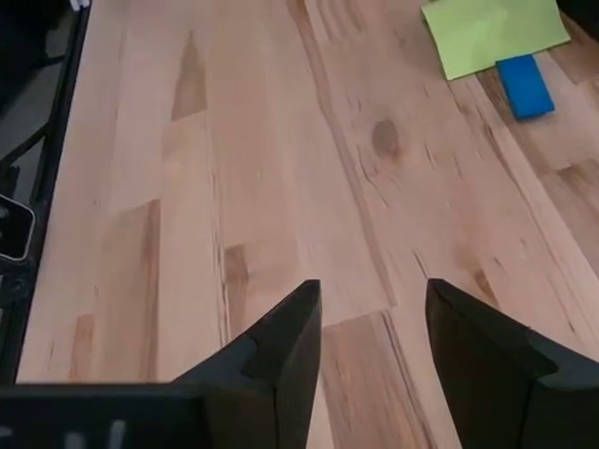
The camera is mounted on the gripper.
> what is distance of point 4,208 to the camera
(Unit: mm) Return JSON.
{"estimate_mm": 283}
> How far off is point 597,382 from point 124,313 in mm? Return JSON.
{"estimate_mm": 245}
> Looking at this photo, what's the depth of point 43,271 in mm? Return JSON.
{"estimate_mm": 289}
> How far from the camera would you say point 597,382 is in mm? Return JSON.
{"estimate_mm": 52}
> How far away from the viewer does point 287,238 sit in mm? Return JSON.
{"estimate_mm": 232}
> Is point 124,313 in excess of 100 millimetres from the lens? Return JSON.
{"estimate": true}
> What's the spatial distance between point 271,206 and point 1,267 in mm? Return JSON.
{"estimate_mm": 178}
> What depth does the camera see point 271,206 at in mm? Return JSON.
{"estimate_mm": 247}
